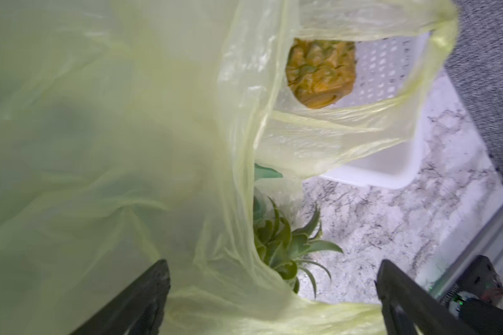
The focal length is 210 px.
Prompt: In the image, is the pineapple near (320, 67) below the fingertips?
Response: no

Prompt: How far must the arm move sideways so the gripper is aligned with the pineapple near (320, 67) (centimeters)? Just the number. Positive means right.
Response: 5.0

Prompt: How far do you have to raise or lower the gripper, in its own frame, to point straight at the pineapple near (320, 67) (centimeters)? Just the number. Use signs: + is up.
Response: 6.2

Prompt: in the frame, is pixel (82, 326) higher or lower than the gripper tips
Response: lower

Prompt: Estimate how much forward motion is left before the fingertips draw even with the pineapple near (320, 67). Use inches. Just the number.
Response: 6.2

